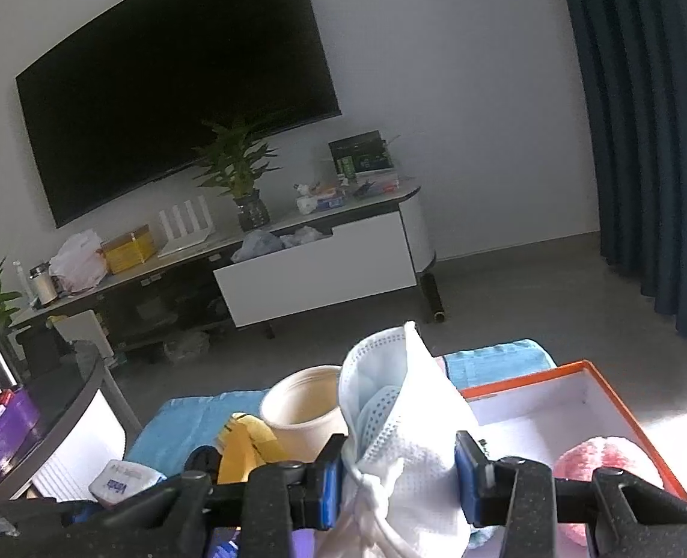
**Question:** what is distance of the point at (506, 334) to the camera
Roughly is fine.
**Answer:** Roughly 1.1 m.

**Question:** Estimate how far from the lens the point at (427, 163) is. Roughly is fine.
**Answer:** Estimated at 1.4 m.

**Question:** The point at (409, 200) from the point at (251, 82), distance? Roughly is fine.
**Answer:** I'd say 0.6 m.

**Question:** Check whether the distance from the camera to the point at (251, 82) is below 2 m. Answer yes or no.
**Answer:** Yes.

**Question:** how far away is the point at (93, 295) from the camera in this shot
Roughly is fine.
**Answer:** Around 1.4 m.

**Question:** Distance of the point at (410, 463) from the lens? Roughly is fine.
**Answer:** It's 0.1 m away.

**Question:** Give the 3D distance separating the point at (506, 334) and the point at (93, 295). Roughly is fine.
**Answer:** roughly 1.3 m

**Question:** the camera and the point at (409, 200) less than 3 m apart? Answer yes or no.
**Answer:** Yes.

